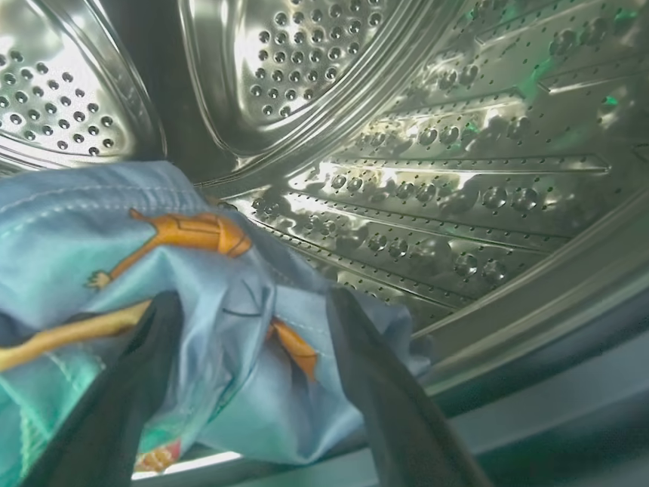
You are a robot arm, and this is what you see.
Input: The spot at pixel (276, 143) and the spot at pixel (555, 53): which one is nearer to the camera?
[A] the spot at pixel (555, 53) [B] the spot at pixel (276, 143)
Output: [A] the spot at pixel (555, 53)
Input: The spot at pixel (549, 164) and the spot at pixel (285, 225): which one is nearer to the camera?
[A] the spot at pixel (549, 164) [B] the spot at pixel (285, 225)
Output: [A] the spot at pixel (549, 164)
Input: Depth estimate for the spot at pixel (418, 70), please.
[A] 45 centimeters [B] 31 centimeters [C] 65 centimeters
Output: [B] 31 centimeters
